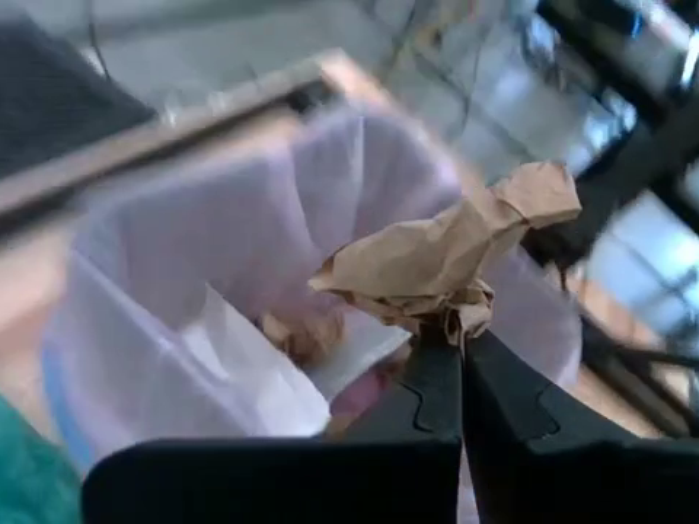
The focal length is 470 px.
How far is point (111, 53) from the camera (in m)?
1.536
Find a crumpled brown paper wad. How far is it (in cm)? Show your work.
Pixel: (437, 262)
Edges: (434, 218), (485, 327)
Span in the image = √((485 - 434)² + (327 - 218)²) = 120 px
Real span ≈ 2.6 cm
Distance = focal length × real span / span in the image = 470 × 2.6 / 120 = 10.2 cm
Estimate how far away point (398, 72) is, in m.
2.419
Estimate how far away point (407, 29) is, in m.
2.640
